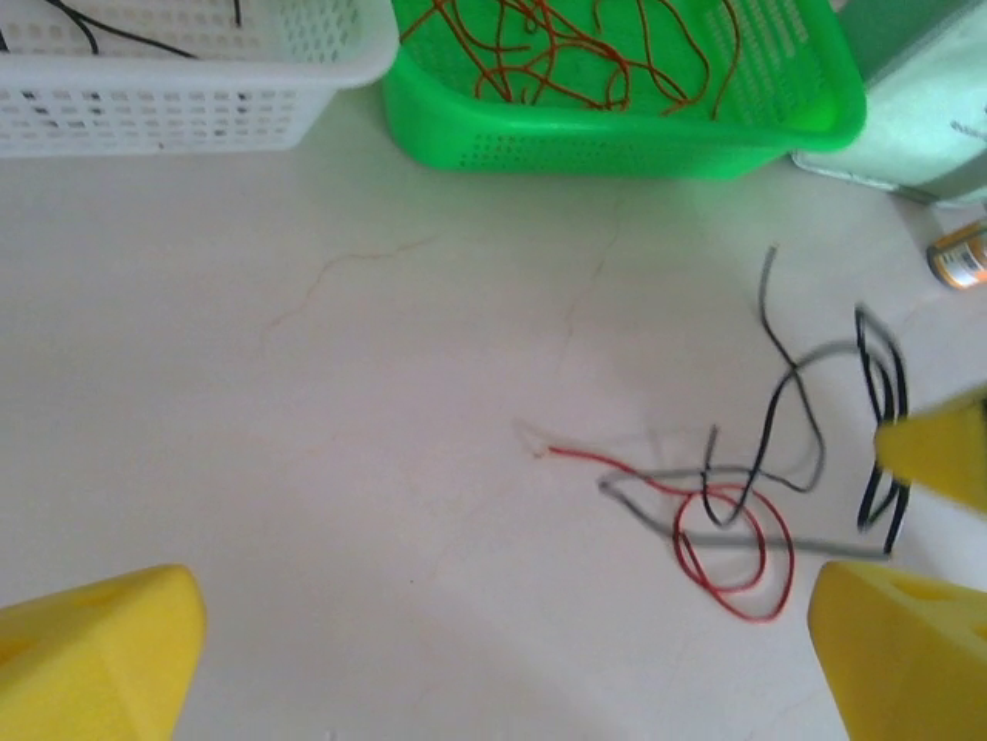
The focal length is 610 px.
<question>Is the fingertip distance to the white basket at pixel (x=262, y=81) shorter than 10 centimeters?
A: Yes
B: No</question>
<answer>B</answer>
